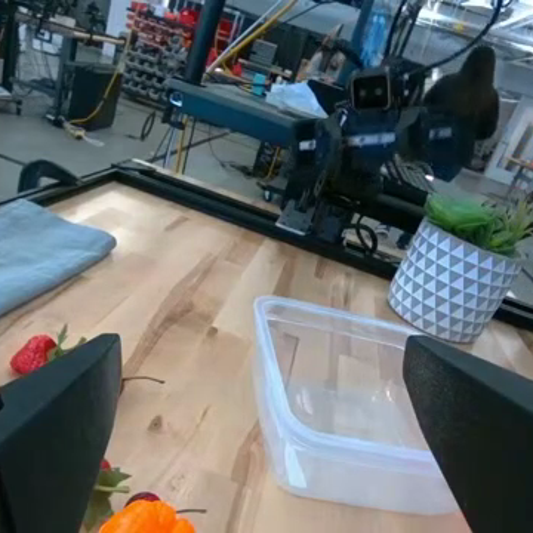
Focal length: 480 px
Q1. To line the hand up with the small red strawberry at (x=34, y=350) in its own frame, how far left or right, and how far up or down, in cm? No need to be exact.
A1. left 14 cm and down 11 cm

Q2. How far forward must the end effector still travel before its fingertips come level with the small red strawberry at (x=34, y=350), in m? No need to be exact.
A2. 0.19 m

